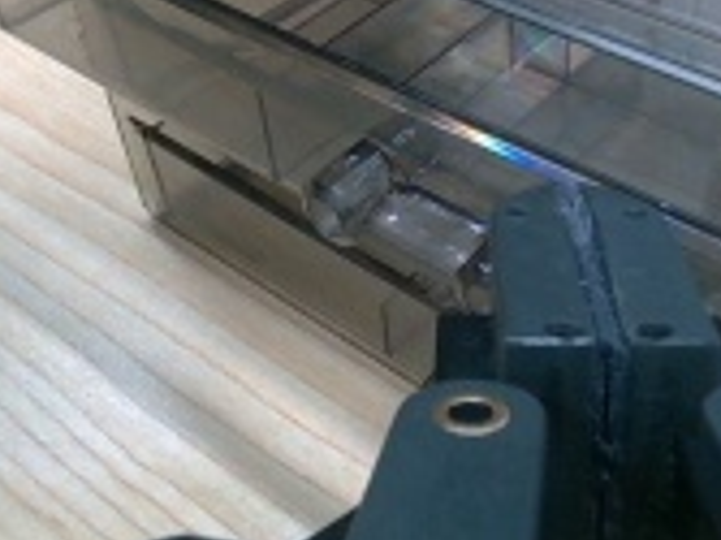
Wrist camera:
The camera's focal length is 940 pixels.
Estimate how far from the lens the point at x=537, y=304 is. 3.2 inches, roughly.
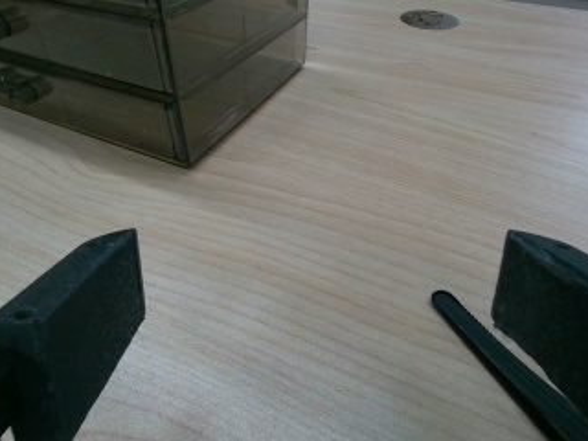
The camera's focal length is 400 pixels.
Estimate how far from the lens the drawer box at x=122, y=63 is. 6.7 inches, roughly.
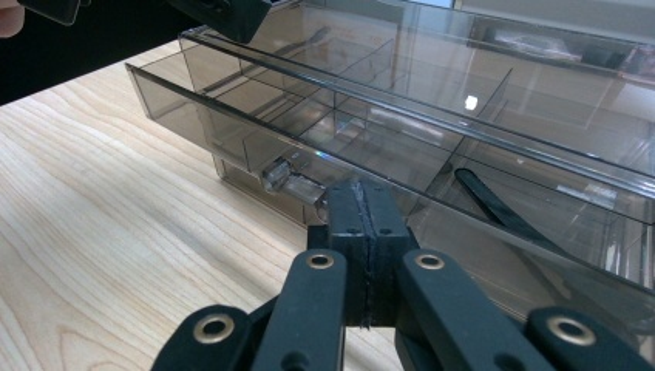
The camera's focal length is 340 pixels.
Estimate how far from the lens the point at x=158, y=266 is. 7.7 inches, roughly.
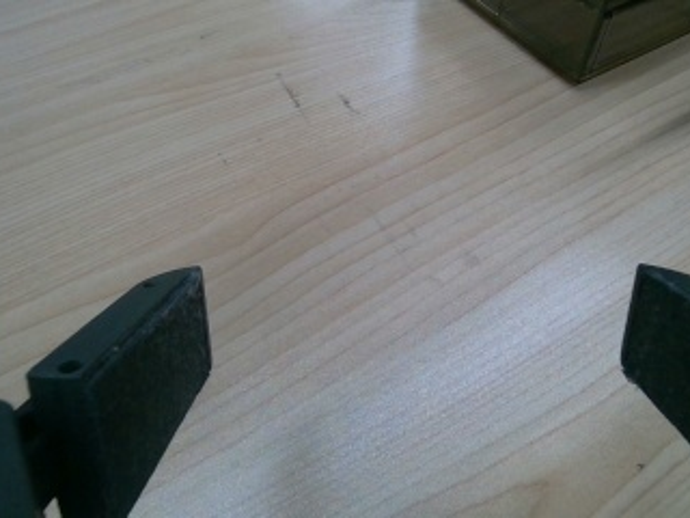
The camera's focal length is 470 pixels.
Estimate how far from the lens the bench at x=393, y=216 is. 7.2 inches, roughly.
